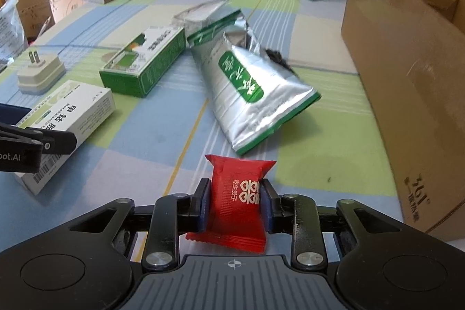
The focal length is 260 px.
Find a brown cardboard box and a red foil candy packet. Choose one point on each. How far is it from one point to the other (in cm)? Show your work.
Brown cardboard box: at (430, 56), depth ≈ 13.4 cm
Red foil candy packet: at (235, 225), depth ≈ 12.6 cm
Difference in the image plane ≈ 16.6 cm
Depth difference = 13.4 - 12.6 = 0.8 cm
Distance = √(difference in the image plane² + depth difference²) = √(16.6² + 0.8²) = 16.6 cm
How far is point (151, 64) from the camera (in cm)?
25.8
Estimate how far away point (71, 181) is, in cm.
18.2
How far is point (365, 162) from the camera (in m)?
0.199
